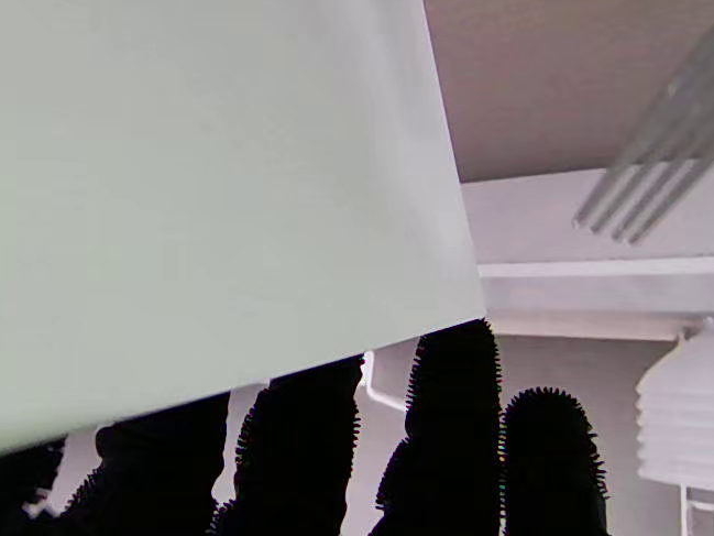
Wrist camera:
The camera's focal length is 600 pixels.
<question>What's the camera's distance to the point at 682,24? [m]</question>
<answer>0.221 metres</answer>
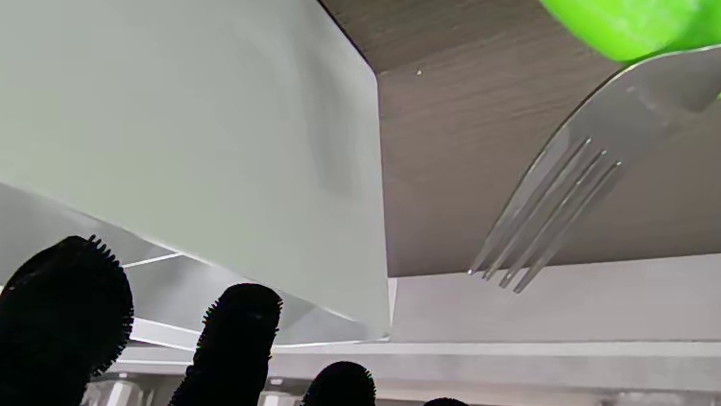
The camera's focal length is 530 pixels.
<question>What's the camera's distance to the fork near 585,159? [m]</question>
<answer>0.118 metres</answer>
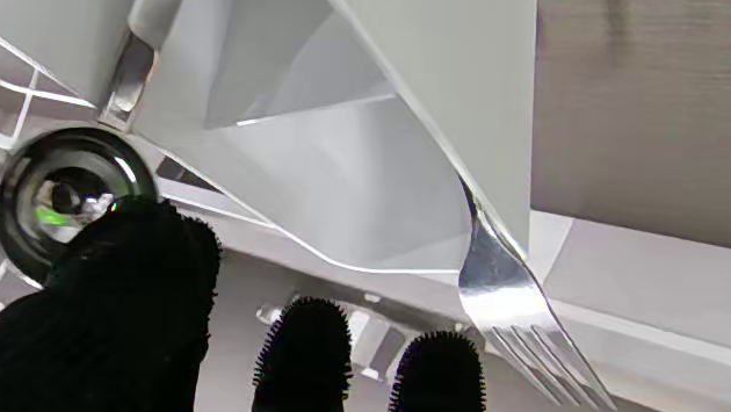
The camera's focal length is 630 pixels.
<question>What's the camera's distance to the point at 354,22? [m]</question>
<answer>0.083 metres</answer>
